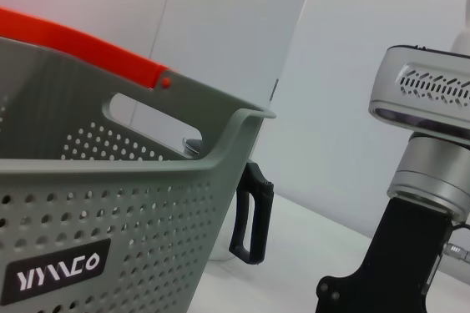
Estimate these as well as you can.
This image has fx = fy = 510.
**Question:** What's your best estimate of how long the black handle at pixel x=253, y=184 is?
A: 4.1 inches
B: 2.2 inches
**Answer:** A

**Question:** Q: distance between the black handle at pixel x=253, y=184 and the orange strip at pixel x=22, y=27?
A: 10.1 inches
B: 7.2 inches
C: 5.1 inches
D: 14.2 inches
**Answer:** A

